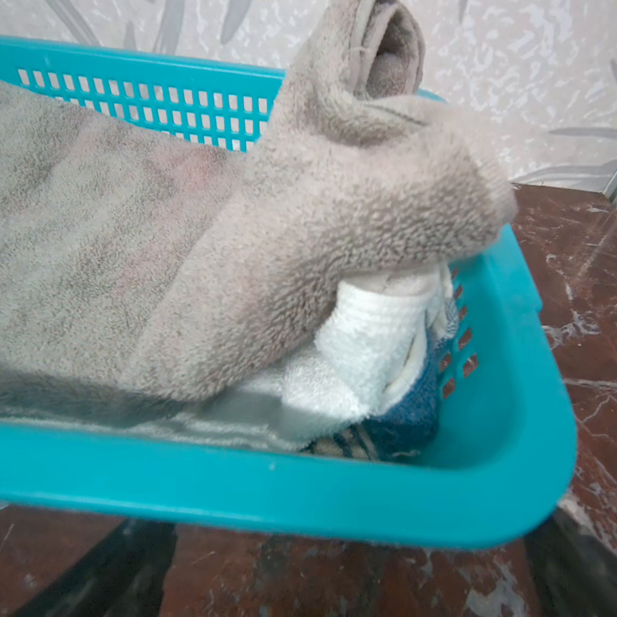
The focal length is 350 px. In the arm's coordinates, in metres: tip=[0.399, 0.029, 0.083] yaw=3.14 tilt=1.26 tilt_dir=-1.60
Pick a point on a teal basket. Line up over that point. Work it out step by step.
Teal basket: at (237, 482)
Going straight down, the gripper lands at: (340, 509)
Gap right in the picture ≈ -0.023 m
Gap up in the picture ≈ -0.005 m (measured parallel to the ground, though from here the point appears above the landing spot)
Picture right, in the arm's axes = (cos(yaw), sin(yaw)) = (cos(3.14), sin(3.14)) = (-1.000, 0.002)
Picture up, in the arm's axes = (-sin(yaw), cos(yaw)) = (-0.002, -1.000)
Move = gap right × picture right + gap up × picture up = -0.023 × (-1.000, 0.002) + (-0.005) × (-0.002, -1.000) = (0.023, 0.005) m
New position = tip + move = (0.399, 0.029) + (0.023, 0.005) = (0.422, 0.034) m
Distance to move = √(0.023² + 0.005²) = 0.024 m
Lined up to begin with (within 0.02 m)? 0.024 ≥ 0.02, so no
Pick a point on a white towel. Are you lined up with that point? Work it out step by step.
White towel: at (370, 343)
Going straight down, the gripper lands at: (340, 509)
Gap right in the picture ≈ 0.006 m
Gap up in the picture ≈ 0.030 m
Picture right, in the arm's axes = (cos(yaw), sin(yaw)) = (cos(3.14), sin(3.14)) = (-1.000, 0.002)
Picture up, in the arm's axes = (-sin(yaw), cos(yaw)) = (-0.002, -1.000)
Move = gap right × picture right + gap up × picture up = 0.006 × (-1.000, 0.002) + 0.030 × (-0.002, -1.000) = (-0.006, -0.030) m
New position = tip + move = (0.399, 0.029) + (-0.006, -0.030) = (0.393, -0.001) m
Distance to move = √((-0.006)² + (-0.030)²) = 0.031 m
Lined up (within 0.02 m)? 0.031 ≥ 0.02, so no
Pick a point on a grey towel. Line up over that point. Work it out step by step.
Grey towel: at (77, 214)
Going straight down, the gripper lands at: (340, 509)
Gap right in the picture ≈ -0.144 m
Gap up in the picture ≈ 0.142 m
Picture right, in the arm's axes = (cos(yaw), sin(yaw)) = (cos(3.14), sin(3.14)) = (-1.000, 0.002)
Picture up, in the arm's axes = (-sin(yaw), cos(yaw)) = (-0.002, -1.000)
Move = gap right × picture right + gap up × picture up = -0.144 × (-1.000, 0.002) + 0.142 × (-0.002, -1.000) = (0.144, -0.142) m
New position = tip + move = (0.399, 0.029) + (0.144, -0.142) = (0.543, -0.113) m
Distance to move = √(0.144² + (-0.142)²) = 0.202 m
Lined up to begin with (within 0.02 m)? 0.202 ≥ 0.02, so no
